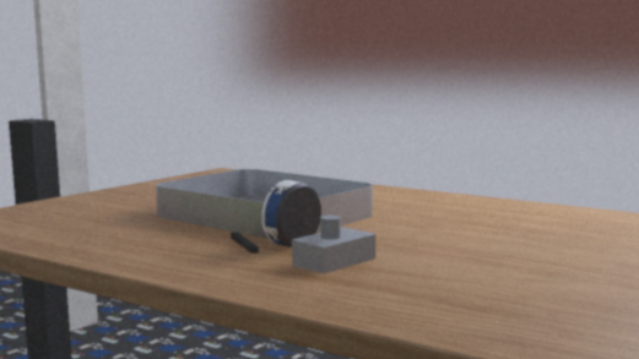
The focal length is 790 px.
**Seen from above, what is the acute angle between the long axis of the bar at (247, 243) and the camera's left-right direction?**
approximately 67 degrees

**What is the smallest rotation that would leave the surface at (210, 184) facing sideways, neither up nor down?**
approximately 0 degrees

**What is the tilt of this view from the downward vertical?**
approximately 81 degrees

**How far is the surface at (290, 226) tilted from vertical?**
approximately 0 degrees

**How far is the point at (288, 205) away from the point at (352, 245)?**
approximately 10.9 cm

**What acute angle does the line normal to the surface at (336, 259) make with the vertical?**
approximately 90 degrees

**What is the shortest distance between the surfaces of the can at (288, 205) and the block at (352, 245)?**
approximately 5.1 cm

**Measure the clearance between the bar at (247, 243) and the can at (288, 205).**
approximately 1.8 cm

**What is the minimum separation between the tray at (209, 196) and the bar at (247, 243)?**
approximately 2.3 cm

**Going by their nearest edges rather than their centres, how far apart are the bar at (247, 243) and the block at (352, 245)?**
approximately 7.3 cm

